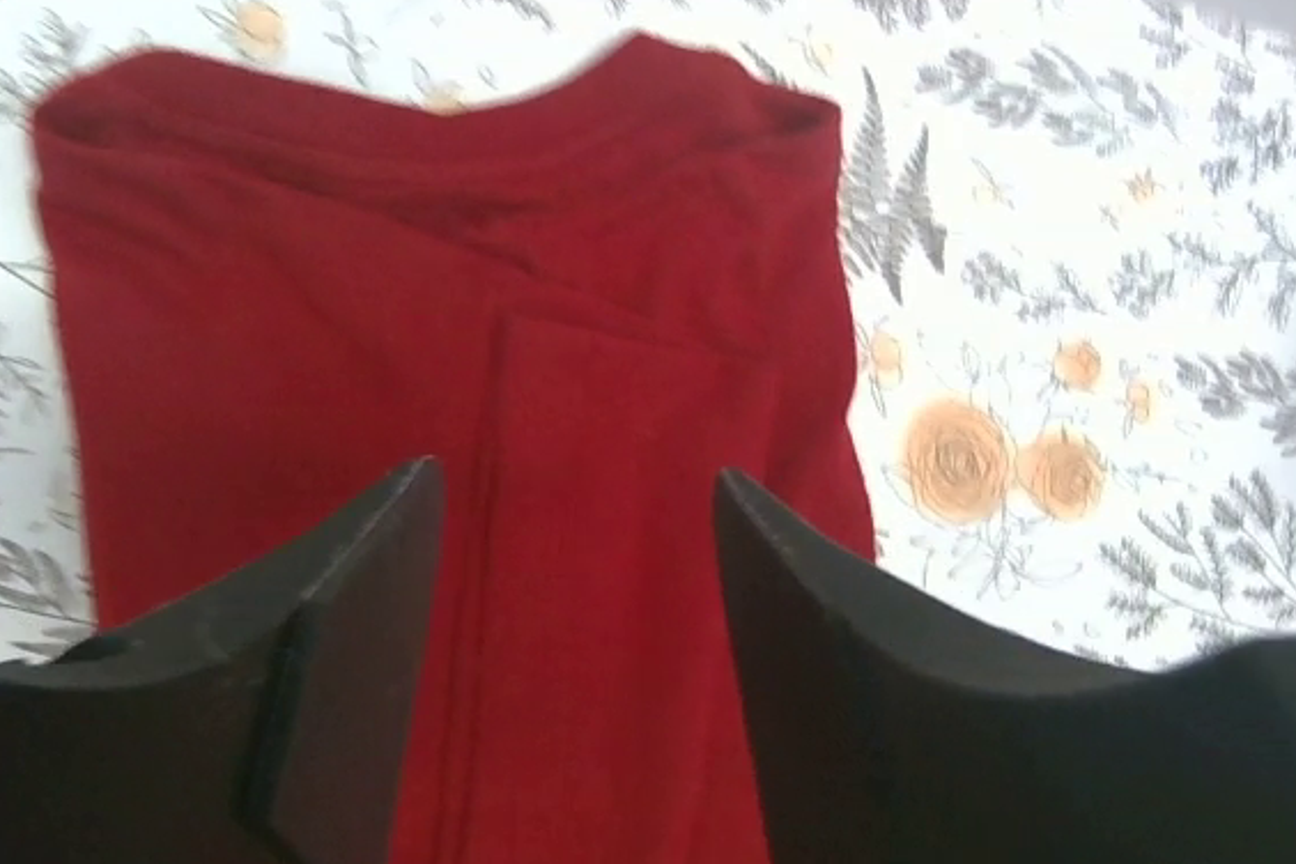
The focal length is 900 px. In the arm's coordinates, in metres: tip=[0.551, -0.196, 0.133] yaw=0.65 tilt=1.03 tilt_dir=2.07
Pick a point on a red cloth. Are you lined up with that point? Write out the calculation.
Red cloth: at (573, 290)
Where the gripper would land if lowered straight down: (482, 490)
Offset right in the picture ≈ 0.025 m
Offset up in the picture ≈ 0.056 m
Picture right, in the arm's axes = (cos(yaw), sin(yaw)) = (cos(0.65), sin(0.65)) = (0.796, 0.605)
Picture up, in the arm's axes = (-sin(yaw), cos(yaw)) = (-0.605, 0.796)
Move = offset right * picture right + offset up * picture up = 0.025 * (0.796, 0.605) + 0.056 * (-0.605, 0.796) = (-0.014, 0.060) m
New position = tip + move = (0.551, -0.196) + (-0.014, 0.060) = (0.537, -0.136) m
Distance to move = sqrt((-0.014)^2 + 0.060^2) = 0.062 m
Lined up (within 0.02 m)? 0.062 >= 0.02, so no
